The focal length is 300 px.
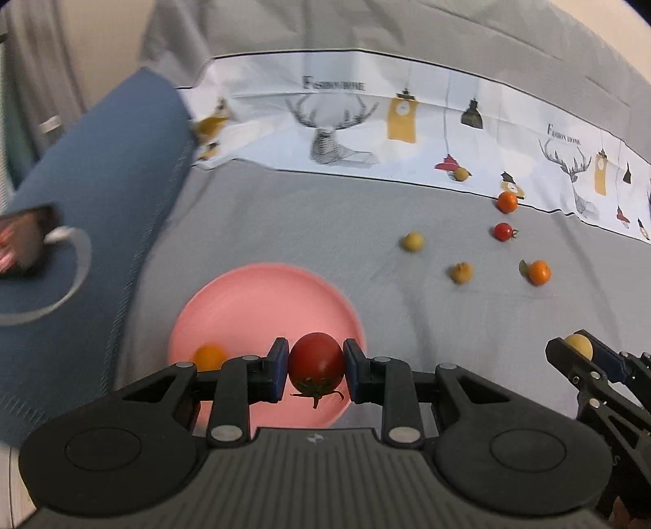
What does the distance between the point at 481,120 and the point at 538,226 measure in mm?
274

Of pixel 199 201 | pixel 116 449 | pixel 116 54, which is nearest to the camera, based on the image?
pixel 116 449

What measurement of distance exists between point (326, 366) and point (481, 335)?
11.30 inches

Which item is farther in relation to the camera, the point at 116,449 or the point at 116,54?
the point at 116,54

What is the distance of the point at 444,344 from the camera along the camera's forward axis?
1.075ft

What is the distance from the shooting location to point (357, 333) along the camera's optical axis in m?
0.308

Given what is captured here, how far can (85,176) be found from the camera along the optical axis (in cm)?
25.7

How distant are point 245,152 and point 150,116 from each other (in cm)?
19.0

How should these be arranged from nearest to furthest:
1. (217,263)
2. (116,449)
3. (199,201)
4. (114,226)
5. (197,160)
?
(116,449), (114,226), (217,263), (199,201), (197,160)

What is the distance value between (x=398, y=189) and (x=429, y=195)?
5.4 cm

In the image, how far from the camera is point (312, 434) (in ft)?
0.199

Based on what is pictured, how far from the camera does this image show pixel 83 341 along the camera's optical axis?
215mm

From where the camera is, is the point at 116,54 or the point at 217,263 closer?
the point at 217,263

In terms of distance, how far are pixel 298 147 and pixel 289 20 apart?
0.870 feet

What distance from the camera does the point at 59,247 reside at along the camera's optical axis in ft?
0.663

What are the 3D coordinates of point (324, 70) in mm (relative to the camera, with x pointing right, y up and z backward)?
(13, 394, -495)

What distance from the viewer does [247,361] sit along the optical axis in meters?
0.102

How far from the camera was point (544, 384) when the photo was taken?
0.291 m

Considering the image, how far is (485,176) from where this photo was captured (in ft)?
1.724

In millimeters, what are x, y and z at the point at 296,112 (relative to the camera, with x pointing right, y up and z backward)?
(-45, 329, -559)

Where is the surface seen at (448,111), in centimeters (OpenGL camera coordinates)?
(28.6, 35.1, -54.7)

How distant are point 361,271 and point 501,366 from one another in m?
0.219

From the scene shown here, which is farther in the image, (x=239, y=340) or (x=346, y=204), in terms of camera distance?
(x=346, y=204)
